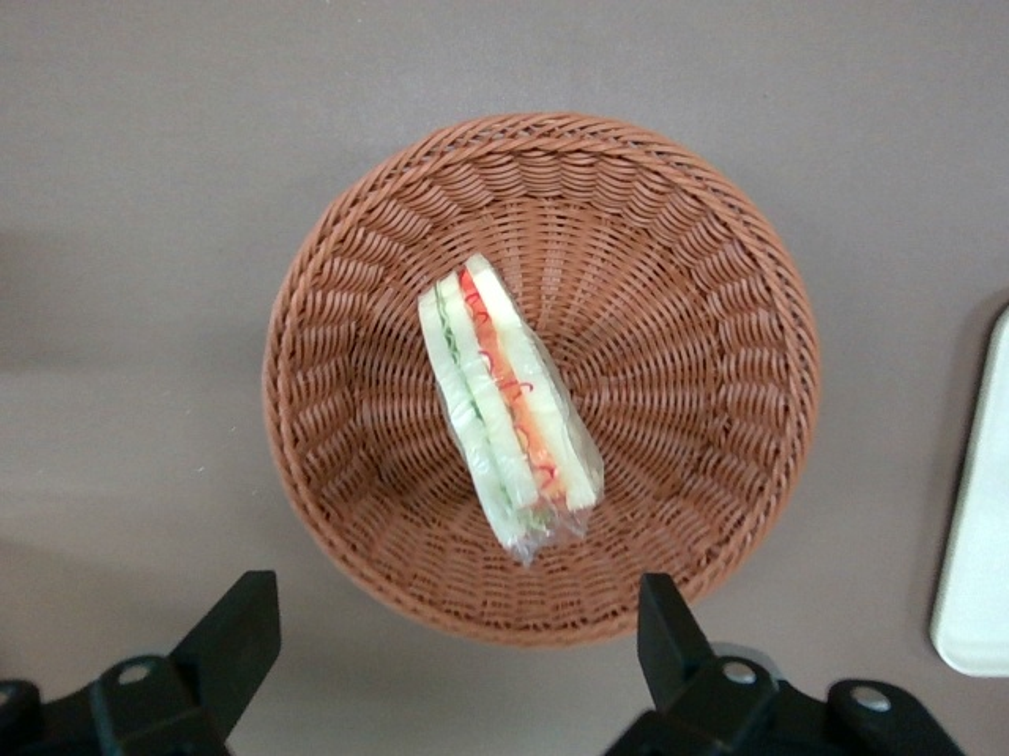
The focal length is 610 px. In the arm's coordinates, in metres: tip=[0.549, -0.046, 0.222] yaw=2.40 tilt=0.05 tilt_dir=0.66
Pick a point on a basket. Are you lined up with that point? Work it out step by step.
Basket: pixel (678, 378)
Spot straight below the gripper: (481, 450)
Error right in the image: about 0.112 m
Error up in the image: about 0.011 m
Image right, in the arm's axes = (cos(yaw), sin(yaw)) = (cos(2.40), sin(2.40)) = (-0.737, 0.675)
Image up, in the arm's axes = (-sin(yaw), cos(yaw)) = (-0.675, -0.737)
Move = error right * image right + error up * image up = 0.112 * (-0.737, 0.675) + 0.011 * (-0.675, -0.737) = (-0.090, 0.067) m
Target = tip + move = (0.549, -0.046) + (-0.090, 0.067) = (0.459, 0.021) m
Length of the move = sqrt((-0.090)^2 + 0.067^2) = 0.112 m
Lined up (within 0.02 m)? 0.112 >= 0.02, so no
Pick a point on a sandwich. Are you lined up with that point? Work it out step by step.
Sandwich: pixel (505, 407)
Spot straight below the gripper: (481, 450)
Error right in the image: about 0.011 m
Error up in the image: about 0.018 m
Image right, in the arm's axes = (cos(yaw), sin(yaw)) = (cos(2.40), sin(2.40)) = (-0.737, 0.675)
Image up, in the arm's axes = (-sin(yaw), cos(yaw)) = (-0.675, -0.737)
Move = error right * image right + error up * image up = 0.011 * (-0.737, 0.675) + 0.018 * (-0.675, -0.737) = (-0.020, -0.006) m
Target = tip + move = (0.549, -0.046) + (-0.020, -0.006) = (0.529, -0.052) m
Length of the move = sqrt((-0.020)^2 + (-0.006)^2) = 0.021 m
Lined up (within 0.02 m)? 0.021 >= 0.02, so no
